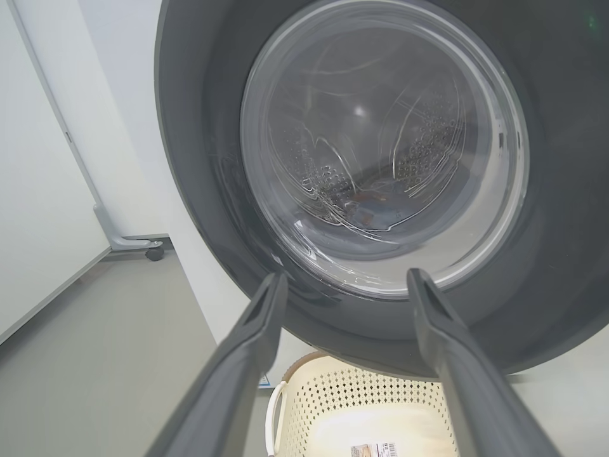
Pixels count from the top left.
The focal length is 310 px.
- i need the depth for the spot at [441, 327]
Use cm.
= 7.5
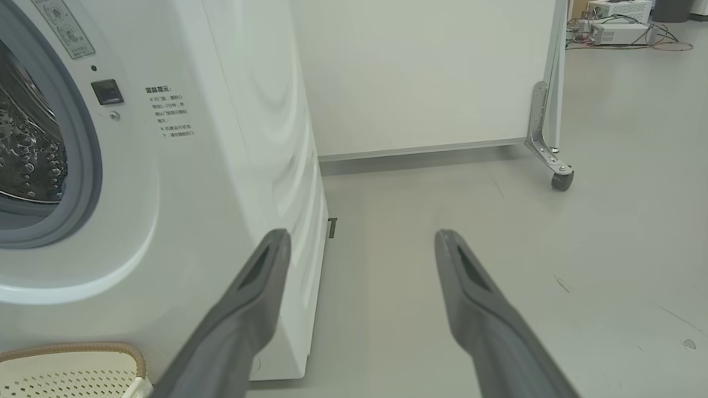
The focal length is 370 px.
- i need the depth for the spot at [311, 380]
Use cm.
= 56.8
